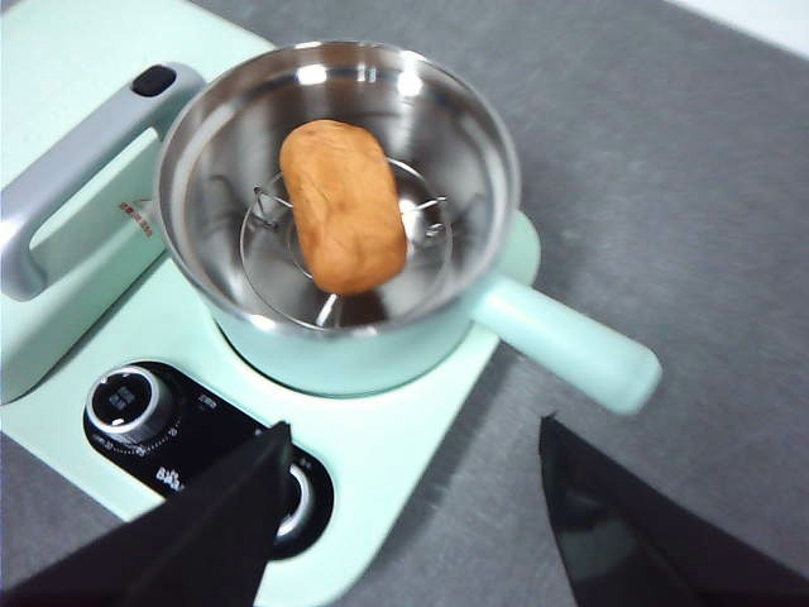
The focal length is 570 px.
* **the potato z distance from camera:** 245 millimeters
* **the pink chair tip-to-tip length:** Pink chair not found
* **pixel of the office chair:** Not in the image
